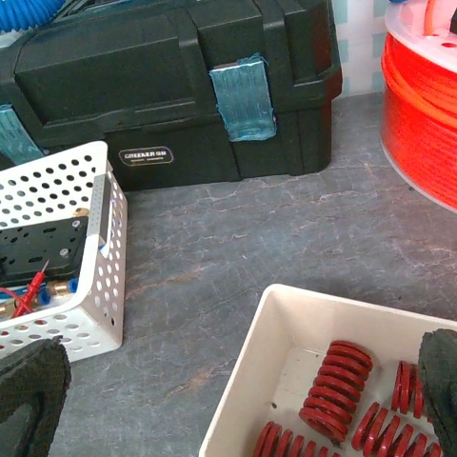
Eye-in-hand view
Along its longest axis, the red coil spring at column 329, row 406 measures 5.5 centimetres.
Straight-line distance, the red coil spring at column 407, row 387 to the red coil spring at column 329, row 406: 4.7 centimetres.
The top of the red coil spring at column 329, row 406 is 3.4 centimetres above the table.
